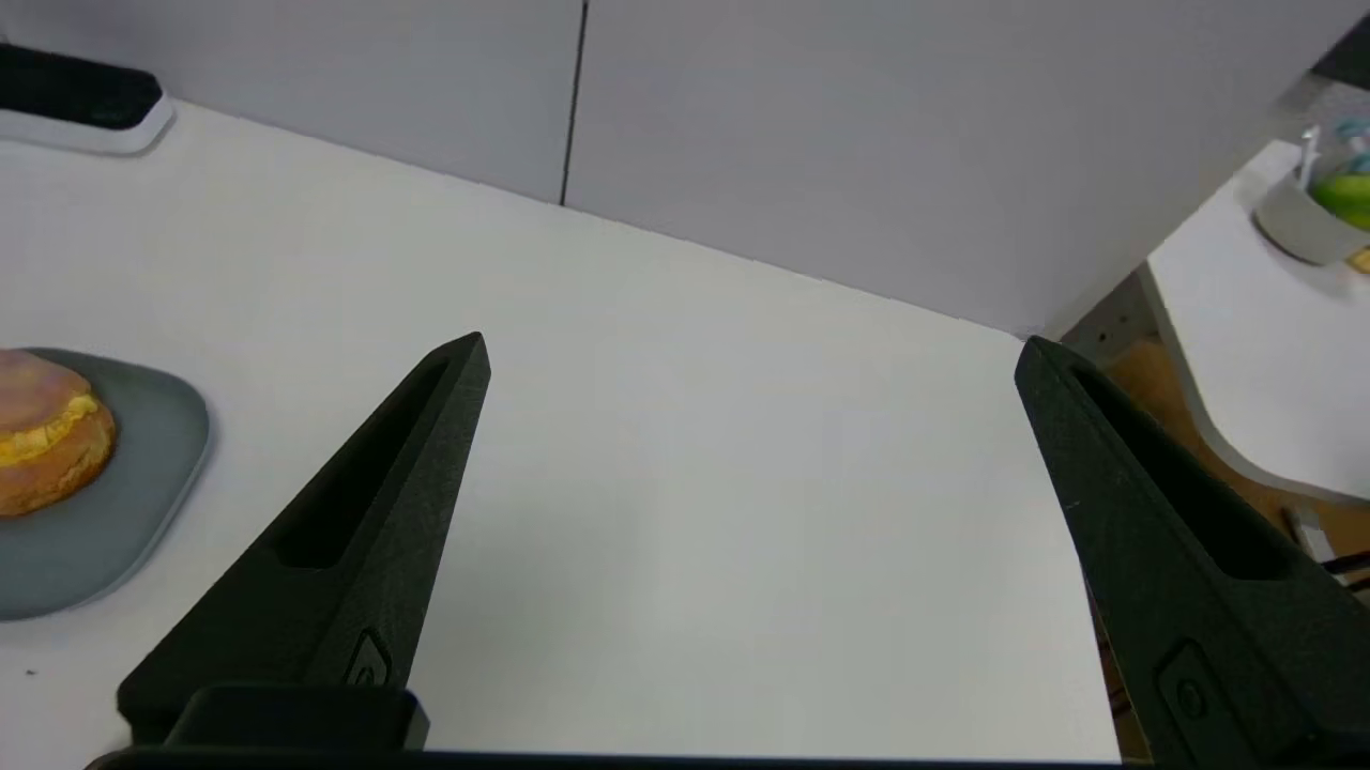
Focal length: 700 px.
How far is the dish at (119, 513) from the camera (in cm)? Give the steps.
True size ≈ 12.7 cm
Edge pixels: (83, 602), (128, 363)
Size in the image = √((128 - 83)² + (602 - 363)²) = 243 px
Distance = focal length · true size / size in the image = 700 · 12.7 / 243 = 36.6 cm
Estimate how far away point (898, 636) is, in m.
0.408
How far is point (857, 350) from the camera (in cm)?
54.0
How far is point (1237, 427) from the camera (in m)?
0.599
